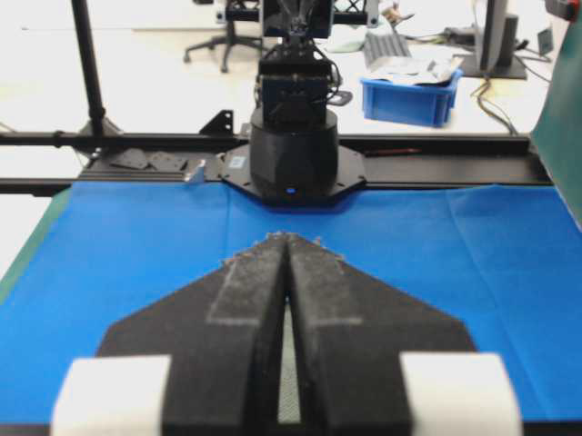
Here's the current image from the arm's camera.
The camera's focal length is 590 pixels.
(1) In this picture, how far from the camera is point (459, 301)? (in mm)
Solution: Around 533 mm.
(2) Determine whether point (508, 90) or point (425, 255) is closer to the camera.
Solution: Point (425, 255).
(3) What's the depth of point (547, 255) in this frame? (in mm)
Solution: Around 599 mm.
